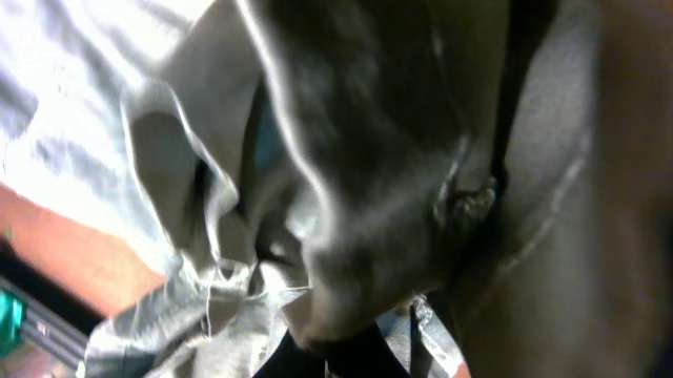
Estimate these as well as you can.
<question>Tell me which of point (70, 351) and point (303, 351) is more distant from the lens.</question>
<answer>point (70, 351)</answer>
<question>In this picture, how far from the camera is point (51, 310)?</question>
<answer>313 mm</answer>
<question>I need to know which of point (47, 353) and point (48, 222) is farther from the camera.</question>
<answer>point (47, 353)</answer>
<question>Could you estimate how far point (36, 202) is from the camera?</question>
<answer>278 mm</answer>
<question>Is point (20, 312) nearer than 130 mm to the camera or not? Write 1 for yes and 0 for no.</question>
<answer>0</answer>
